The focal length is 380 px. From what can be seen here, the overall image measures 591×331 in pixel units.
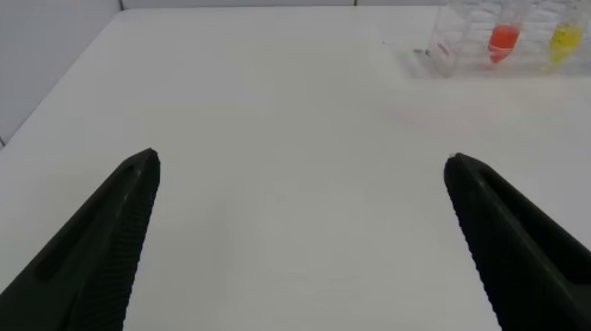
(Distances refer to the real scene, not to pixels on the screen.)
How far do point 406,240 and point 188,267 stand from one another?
16.3 cm

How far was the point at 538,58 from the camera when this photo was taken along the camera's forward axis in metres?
0.494

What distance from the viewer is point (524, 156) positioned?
0.368 m

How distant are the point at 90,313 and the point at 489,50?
20.83 inches

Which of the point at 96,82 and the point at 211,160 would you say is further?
the point at 96,82

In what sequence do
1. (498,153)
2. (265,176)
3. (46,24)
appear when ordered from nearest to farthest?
1. (265,176)
2. (498,153)
3. (46,24)

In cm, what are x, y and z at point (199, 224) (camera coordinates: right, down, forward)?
(-7.6, 4.6, 29.7)

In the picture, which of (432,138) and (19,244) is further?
(432,138)

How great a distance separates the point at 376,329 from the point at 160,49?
1.488 feet

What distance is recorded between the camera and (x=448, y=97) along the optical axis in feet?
1.440

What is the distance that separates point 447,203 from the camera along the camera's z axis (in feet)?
1.058

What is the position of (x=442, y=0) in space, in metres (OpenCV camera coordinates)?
(0.246, -0.279, 0.672)

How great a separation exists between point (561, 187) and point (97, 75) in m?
0.508

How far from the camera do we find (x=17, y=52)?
0.384 m

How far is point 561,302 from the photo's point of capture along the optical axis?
0.073 meters

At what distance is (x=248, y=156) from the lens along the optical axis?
35.8 centimetres

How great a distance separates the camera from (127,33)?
1.828 feet

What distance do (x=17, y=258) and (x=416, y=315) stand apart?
28.6 cm

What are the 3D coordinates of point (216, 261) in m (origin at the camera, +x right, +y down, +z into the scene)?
(-0.058, 0.070, 0.271)

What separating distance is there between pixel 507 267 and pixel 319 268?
0.193 meters

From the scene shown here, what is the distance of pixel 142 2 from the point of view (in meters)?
0.634

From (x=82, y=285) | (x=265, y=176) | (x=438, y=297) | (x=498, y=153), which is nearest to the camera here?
(x=82, y=285)

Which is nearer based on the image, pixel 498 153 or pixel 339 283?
pixel 339 283
